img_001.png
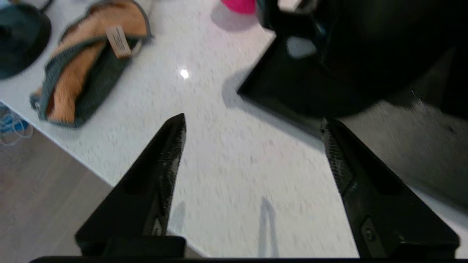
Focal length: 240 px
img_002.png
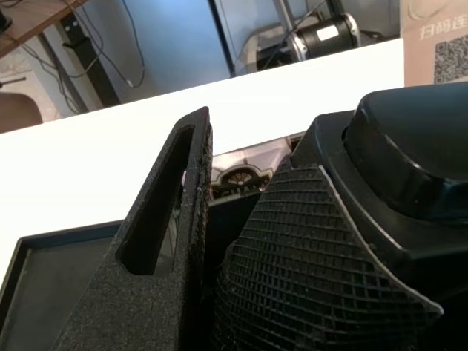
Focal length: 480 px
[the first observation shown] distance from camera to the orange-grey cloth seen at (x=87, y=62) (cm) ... 28.9
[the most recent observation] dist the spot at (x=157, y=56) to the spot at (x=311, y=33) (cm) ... 91.0
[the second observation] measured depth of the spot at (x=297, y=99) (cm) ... 56.9
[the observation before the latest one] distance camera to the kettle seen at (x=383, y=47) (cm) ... 20.8
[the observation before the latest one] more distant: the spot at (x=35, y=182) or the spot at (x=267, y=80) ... spot at (x=35, y=182)
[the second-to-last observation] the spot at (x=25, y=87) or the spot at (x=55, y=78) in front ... spot at (x=55, y=78)
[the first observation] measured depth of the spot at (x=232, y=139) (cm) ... 25.9
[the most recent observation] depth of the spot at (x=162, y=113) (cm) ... 61.2
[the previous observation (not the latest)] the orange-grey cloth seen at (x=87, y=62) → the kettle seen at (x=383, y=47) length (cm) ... 32.2
